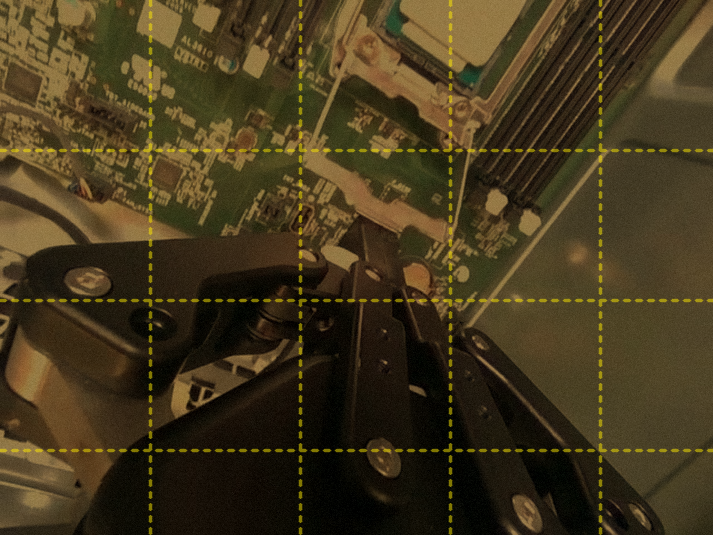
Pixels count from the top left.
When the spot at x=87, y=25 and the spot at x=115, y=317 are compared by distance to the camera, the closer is the spot at x=115, y=317.
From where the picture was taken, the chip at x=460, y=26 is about 16.8 cm away.
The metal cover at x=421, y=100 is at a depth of 18.3 cm.
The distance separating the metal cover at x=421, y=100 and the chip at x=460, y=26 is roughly 3.1 cm.
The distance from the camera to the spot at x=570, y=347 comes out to 17.4 cm.
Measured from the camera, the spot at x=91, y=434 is 6.2 cm away.
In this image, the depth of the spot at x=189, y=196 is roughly 19.3 cm.
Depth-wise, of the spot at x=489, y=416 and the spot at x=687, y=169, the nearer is the spot at x=489, y=416.
